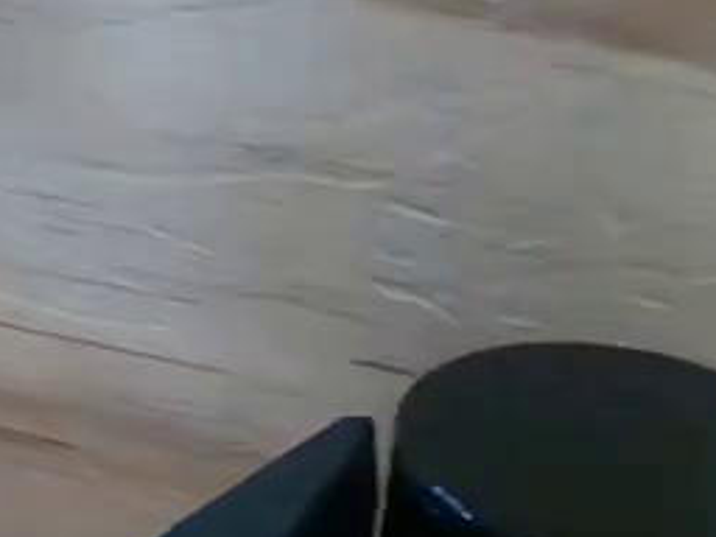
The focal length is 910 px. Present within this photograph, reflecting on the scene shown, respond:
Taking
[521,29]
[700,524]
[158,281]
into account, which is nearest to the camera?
[700,524]

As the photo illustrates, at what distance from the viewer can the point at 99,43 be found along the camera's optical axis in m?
0.112

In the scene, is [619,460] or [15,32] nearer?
[619,460]

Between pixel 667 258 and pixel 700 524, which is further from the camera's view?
pixel 667 258

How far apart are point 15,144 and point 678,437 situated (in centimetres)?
8.6

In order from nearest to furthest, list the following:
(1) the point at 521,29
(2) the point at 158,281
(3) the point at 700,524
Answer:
1. (3) the point at 700,524
2. (1) the point at 521,29
3. (2) the point at 158,281

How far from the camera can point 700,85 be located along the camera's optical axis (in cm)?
9.6

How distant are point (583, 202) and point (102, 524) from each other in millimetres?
83

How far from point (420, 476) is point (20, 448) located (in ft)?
0.253

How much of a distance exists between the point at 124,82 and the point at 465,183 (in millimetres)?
42

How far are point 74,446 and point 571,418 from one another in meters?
0.076

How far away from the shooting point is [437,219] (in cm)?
10.8

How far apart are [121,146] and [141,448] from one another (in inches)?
1.66

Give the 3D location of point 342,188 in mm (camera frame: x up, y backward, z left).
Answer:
(9, -110, 1)

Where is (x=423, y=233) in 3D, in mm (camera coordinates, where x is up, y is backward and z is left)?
(4, -109, -8)

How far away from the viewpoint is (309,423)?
0.399ft

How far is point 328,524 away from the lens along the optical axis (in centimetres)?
8.3

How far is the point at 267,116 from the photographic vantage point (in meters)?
0.109

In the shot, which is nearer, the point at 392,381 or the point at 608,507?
the point at 608,507

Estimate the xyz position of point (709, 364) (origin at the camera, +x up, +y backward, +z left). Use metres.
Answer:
(-0.012, -0.106, -0.043)

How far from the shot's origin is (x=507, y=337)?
0.111 m

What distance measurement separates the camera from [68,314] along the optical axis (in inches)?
4.92

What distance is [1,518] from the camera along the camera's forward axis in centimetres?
13.9
